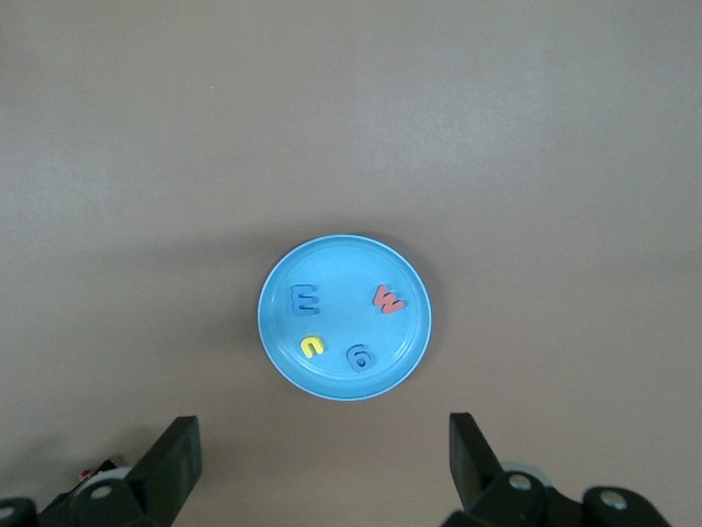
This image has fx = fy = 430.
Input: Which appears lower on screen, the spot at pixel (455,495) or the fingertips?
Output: The spot at pixel (455,495)
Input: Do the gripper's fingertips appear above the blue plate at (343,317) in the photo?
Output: No
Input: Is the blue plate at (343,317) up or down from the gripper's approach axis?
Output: down
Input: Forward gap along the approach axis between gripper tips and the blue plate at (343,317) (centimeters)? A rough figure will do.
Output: 34
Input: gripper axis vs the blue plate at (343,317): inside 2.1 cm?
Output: No
